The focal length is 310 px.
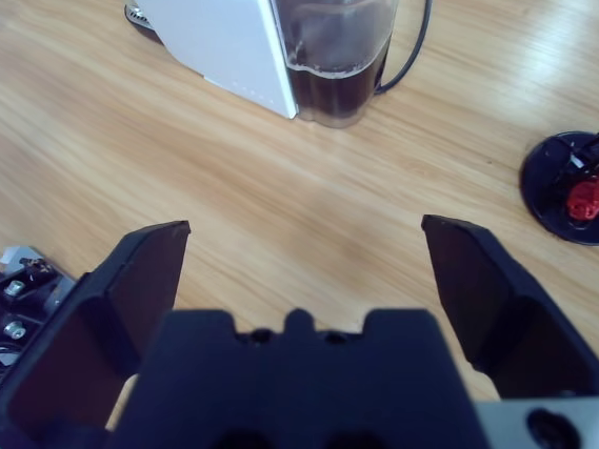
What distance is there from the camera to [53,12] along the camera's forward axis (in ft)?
1.45

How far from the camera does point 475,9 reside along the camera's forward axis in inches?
13.95

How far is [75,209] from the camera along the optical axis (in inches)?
13.91

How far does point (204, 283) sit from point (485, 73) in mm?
365

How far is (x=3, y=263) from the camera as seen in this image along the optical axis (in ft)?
1.14

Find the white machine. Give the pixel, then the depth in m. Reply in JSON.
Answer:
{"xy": [217, 22], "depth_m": 0.260}

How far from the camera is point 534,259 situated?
28.2 centimetres

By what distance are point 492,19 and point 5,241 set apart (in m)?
0.61

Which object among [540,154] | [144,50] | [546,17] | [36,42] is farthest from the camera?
[36,42]

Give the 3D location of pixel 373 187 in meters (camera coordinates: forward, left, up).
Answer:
(0.317, -0.074, 0.037)

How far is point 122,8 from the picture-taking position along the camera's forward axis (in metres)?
0.42

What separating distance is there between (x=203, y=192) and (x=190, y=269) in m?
0.08

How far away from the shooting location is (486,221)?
11.62 inches

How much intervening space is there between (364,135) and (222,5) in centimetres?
17.3

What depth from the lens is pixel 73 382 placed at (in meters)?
0.07

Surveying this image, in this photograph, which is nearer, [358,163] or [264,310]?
[264,310]

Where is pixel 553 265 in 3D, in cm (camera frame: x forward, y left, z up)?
(27.8, -22.8, -3.7)

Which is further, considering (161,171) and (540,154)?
(161,171)
